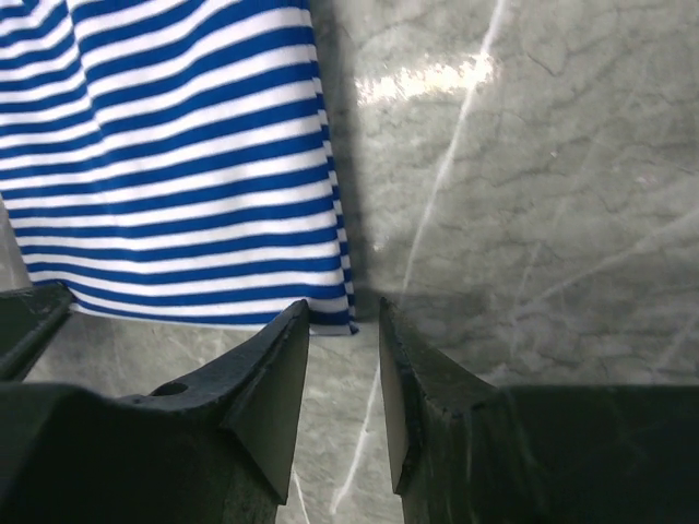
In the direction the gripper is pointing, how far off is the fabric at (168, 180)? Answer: Approximately 4.1 cm.
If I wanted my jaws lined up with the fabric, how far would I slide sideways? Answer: 6.5 cm to the left.
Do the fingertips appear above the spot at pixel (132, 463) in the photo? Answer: Yes.
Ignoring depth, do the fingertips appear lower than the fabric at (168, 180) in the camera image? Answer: Yes.
